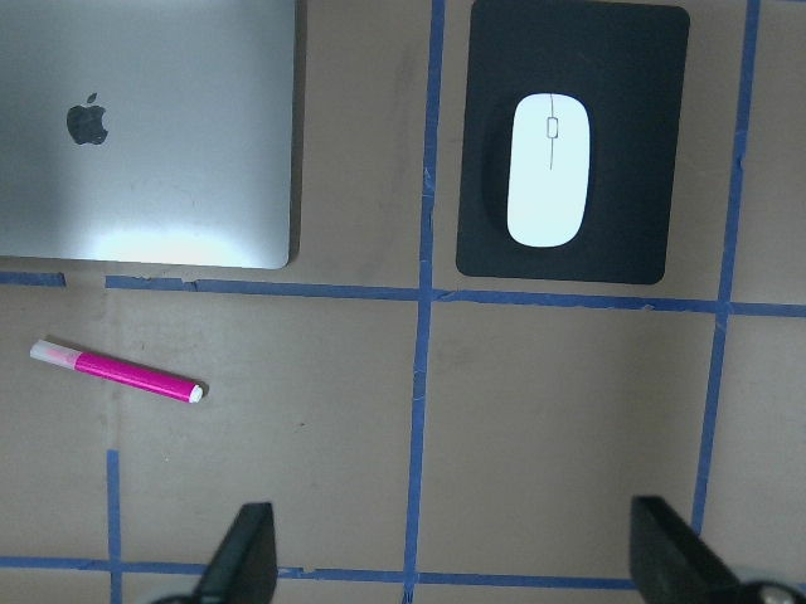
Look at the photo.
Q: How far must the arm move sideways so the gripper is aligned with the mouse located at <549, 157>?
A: Right: 9.2 cm
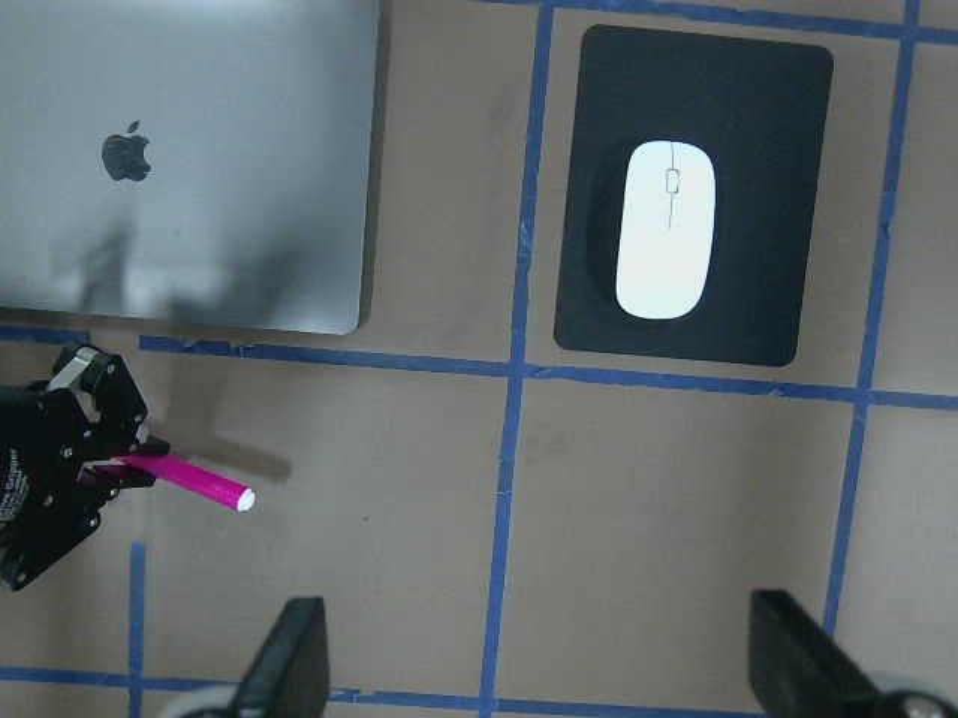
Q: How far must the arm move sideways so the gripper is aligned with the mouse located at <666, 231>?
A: Right: 10.3 cm
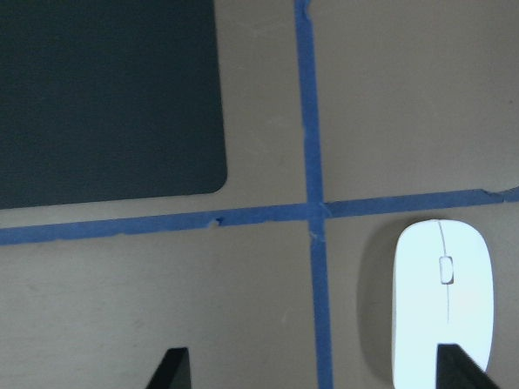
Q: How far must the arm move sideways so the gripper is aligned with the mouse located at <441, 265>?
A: Right: 8.0 cm
